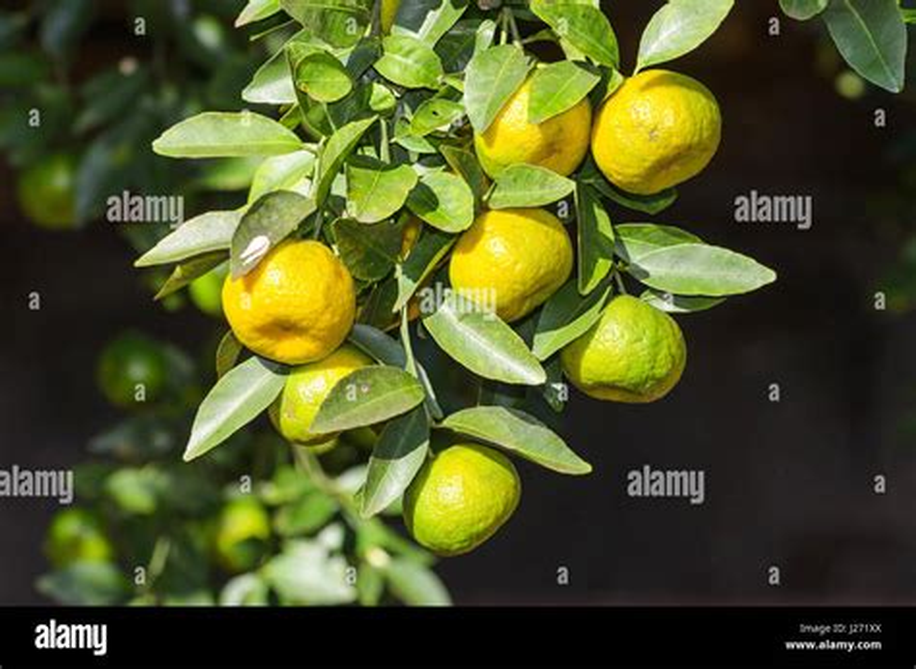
line length the yellow citrus fruit @ (292, 304) to the green leaf @ (518, 437): 10.7 cm.
the green citrus fruit @ (627, 354) depth from viewpoint: 95.1 cm.
the yellow citrus fruit @ (292, 304) distance from viewpoint: 91.6 cm.
range to the point at (799, 6): 94.1 cm.
the point at (596, 294) distance from lens: 97.3 cm.
depth to the green leaf @ (518, 437): 93.5 cm.
the point at (864, 0) z distance from camera: 97.1 cm.
